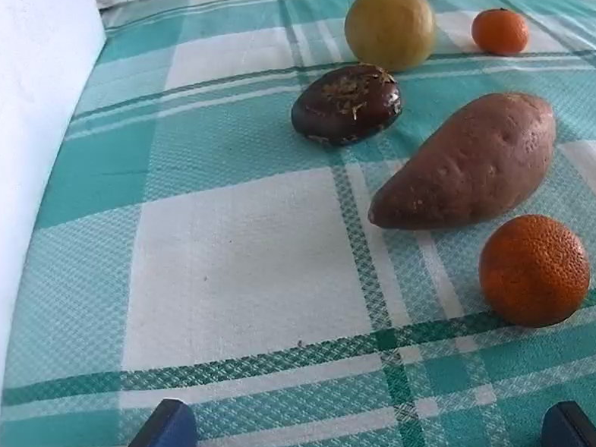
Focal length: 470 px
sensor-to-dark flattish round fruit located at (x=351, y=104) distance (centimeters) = 17.5
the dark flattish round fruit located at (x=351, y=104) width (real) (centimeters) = 4.6
